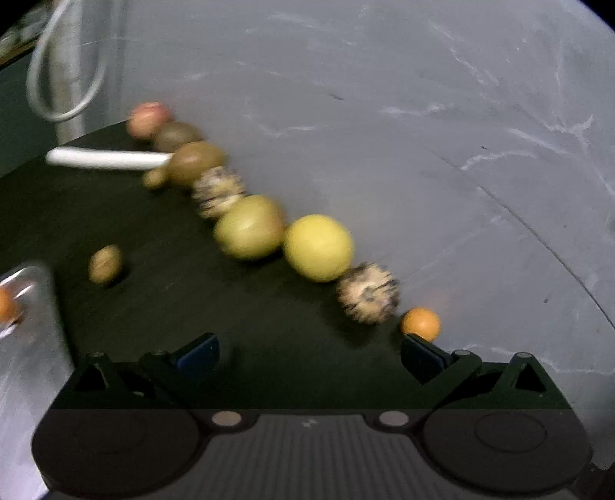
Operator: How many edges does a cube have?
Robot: A cube has 12 edges.
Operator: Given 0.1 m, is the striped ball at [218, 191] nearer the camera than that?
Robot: No
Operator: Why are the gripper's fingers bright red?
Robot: They aren't red; the gripper's fingers are black.
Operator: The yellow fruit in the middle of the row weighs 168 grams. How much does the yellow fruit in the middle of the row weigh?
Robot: It weighs 168 grams.
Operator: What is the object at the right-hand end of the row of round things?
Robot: It is a small, round, orange object that looks like a fruit.
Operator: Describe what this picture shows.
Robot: A black two-fingered gripper is held over a dark table where a line of round, fruit-like objects runs along a grey marbled surface, with part of a grey plate or tray at the left.
